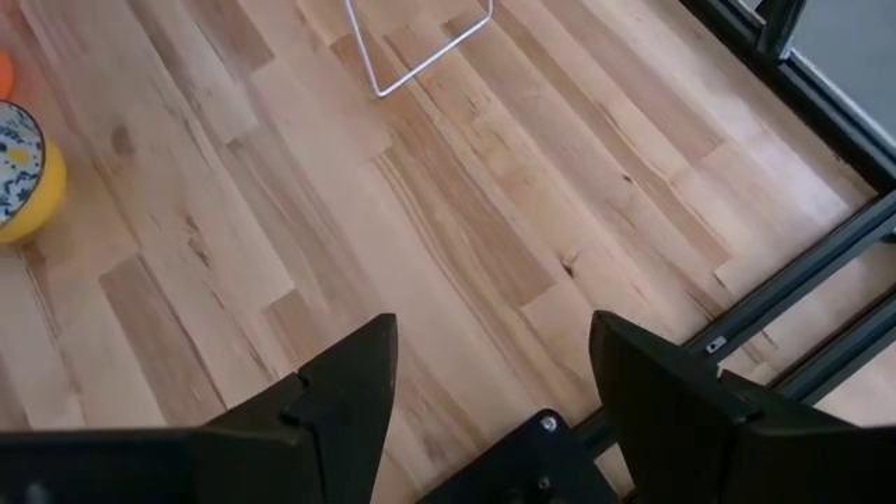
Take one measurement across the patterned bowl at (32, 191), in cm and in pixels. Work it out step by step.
True size ≈ 8.8 cm
Opposite edges: (32, 118), (32, 231)
Apparent size = 231 - 118 = 113 px
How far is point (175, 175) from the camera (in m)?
0.383
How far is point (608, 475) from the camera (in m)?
0.301
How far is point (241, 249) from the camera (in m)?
0.364
